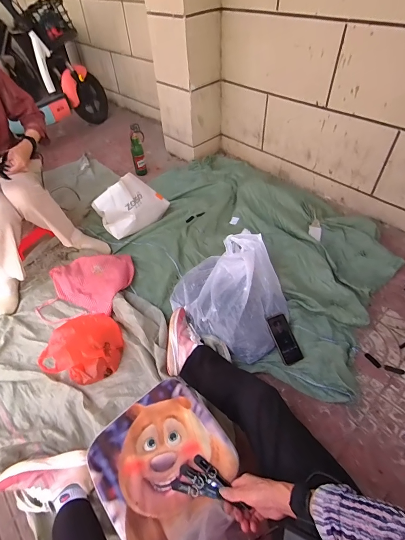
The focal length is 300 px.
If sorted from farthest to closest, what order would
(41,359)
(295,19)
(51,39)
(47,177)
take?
(51,39) → (47,177) → (295,19) → (41,359)

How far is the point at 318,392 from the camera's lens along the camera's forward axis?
3.045 ft

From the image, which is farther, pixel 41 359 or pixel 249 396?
pixel 41 359

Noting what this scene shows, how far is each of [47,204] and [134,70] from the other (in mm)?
1783

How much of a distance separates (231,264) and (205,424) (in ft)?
1.884

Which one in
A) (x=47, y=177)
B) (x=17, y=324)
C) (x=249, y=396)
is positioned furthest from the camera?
(x=47, y=177)

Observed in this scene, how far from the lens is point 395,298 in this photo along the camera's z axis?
1.188 m

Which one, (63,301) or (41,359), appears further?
(63,301)

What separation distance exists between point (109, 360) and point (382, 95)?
147.9 centimetres

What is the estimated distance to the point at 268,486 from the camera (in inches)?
20.32

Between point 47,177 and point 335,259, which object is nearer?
point 335,259

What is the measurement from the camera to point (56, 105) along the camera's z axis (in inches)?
83.29

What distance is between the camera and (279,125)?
62.89 inches

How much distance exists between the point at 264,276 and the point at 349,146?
32.49 inches

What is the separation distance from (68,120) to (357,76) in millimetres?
2169

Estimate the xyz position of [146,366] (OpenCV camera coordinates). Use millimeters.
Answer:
(-189, 324, 990)

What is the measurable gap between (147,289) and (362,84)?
4.031ft

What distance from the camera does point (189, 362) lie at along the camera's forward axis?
96.6 centimetres

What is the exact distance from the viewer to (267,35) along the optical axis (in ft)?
4.526

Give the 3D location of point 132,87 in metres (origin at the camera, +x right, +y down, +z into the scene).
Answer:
(-0.582, -1.514, 2.446)

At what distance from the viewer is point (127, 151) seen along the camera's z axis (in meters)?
2.064

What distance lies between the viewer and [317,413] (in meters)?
0.906

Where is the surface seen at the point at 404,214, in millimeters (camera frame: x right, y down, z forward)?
(967, -264, 1411)
